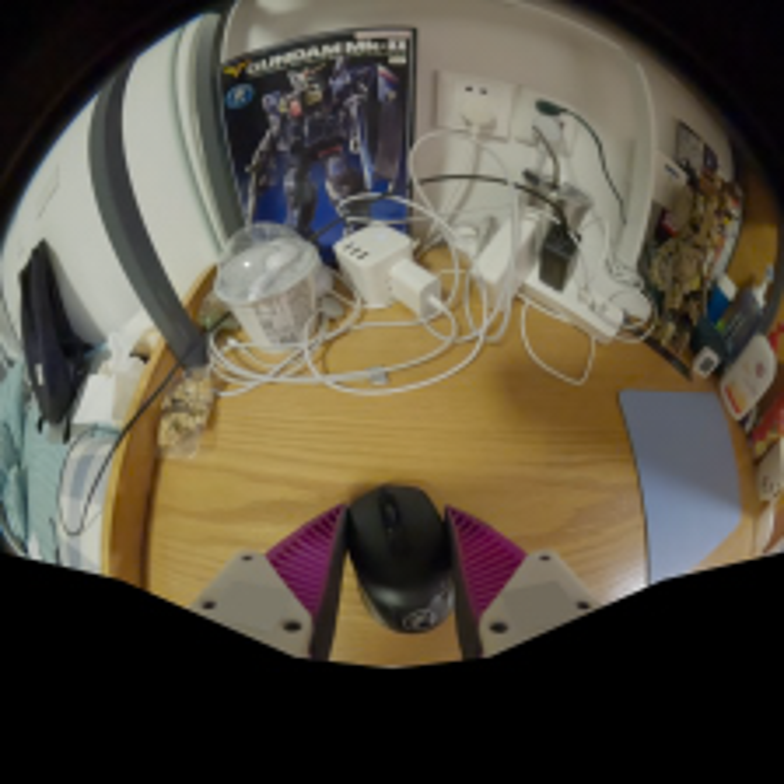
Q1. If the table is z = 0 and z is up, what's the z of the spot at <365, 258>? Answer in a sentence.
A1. Measured up from the table, the spot at <365, 258> is at 5.7 cm.

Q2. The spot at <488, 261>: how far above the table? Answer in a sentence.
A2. Relative to the table, the height of the spot at <488, 261> is 6.8 cm.

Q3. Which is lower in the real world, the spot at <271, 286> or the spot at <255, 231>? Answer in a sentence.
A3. The one that's lower is the spot at <271, 286>.

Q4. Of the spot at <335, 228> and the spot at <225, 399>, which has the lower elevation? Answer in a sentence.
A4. The one that's lower is the spot at <225, 399>.

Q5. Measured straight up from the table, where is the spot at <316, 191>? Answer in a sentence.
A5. Relative to the table, the height of the spot at <316, 191> is 10.7 cm.

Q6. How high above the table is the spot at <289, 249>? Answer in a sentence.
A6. The spot at <289, 249> is 8.9 cm above the table.

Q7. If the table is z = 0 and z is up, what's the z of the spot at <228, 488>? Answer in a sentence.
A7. The spot at <228, 488> is 0.0 cm above the table.

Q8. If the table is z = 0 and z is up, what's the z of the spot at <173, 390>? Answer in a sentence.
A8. Measured up from the table, the spot at <173, 390> is at 2.2 cm.

